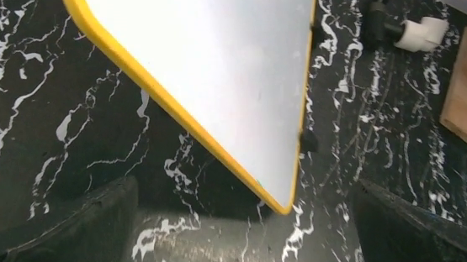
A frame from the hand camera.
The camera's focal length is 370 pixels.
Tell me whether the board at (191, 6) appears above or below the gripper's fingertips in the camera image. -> Above.
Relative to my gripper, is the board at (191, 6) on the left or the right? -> Left.
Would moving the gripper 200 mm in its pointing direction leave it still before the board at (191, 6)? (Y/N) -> N.
